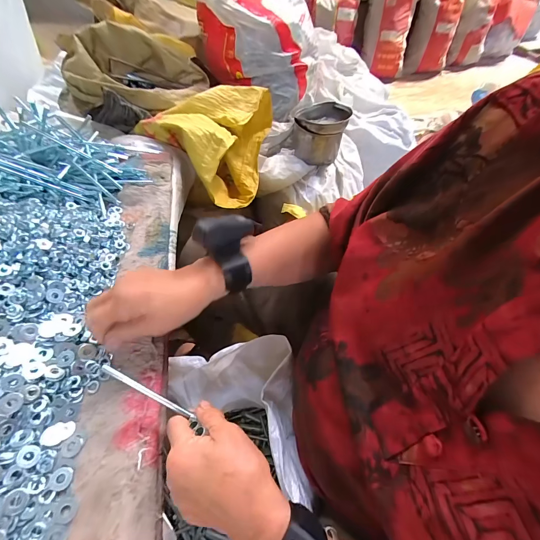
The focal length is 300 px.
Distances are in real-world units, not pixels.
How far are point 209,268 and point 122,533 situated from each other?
252mm

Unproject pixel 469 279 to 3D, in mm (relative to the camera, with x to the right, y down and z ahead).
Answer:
(131, 6, 200)

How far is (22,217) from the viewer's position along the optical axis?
401 millimetres

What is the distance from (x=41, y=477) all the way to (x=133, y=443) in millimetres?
82

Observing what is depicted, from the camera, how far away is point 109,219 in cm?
47.3

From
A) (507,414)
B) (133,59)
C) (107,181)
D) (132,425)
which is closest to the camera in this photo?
(507,414)

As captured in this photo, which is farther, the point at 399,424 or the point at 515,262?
the point at 399,424

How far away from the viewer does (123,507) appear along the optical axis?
0.903 ft

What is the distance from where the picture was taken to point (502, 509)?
17.1cm

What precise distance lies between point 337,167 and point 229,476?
0.80m

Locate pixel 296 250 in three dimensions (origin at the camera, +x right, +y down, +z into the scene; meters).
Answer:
(0.034, -0.024, 0.383)

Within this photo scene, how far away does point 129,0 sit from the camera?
2.643ft

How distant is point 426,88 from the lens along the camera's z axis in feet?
7.24

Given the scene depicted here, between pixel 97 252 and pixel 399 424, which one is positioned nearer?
pixel 399 424

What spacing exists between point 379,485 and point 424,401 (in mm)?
71

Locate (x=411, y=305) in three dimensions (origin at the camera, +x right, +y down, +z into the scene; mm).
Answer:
(106, 27, 229)

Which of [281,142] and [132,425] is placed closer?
[132,425]

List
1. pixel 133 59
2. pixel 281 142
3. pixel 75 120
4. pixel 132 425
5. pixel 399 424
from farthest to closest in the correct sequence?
pixel 281 142 → pixel 133 59 → pixel 75 120 → pixel 132 425 → pixel 399 424

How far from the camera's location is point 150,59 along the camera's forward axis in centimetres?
70.3

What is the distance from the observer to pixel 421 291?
223 mm

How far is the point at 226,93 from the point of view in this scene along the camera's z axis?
645 millimetres

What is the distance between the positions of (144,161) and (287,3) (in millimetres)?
668

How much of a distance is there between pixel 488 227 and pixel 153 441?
341 mm
